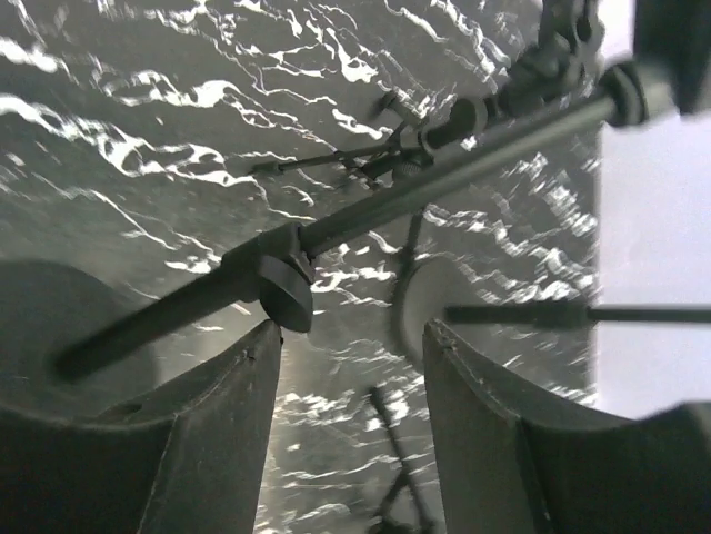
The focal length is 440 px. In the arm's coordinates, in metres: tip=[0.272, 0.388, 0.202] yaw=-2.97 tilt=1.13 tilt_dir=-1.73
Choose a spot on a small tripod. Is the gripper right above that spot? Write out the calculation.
Small tripod: pixel (383, 517)
Going straight down, the gripper lands at: (199, 335)
Offset right in the image ≈ 0.159 m
Offset up in the image ≈ -0.148 m
Image right, in the arm's axes = (cos(yaw), sin(yaw)) = (cos(-2.97), sin(-2.97)) = (-0.985, -0.171)
Image up, in the arm's axes = (-sin(yaw), cos(yaw)) = (0.171, -0.985)
Move = offset right · image right + offset up · image up = 0.159 · (-0.985, -0.171) + (-0.148) · (0.171, -0.985) = (-0.182, 0.119) m
New position = tip + move = (0.272, 0.388) + (-0.182, 0.119) = (0.090, 0.507) m
Distance to move = √((-0.182)² + 0.119²) = 0.217 m
Lined up (within 0.02 m)? 0.217 ≥ 0.02, so no
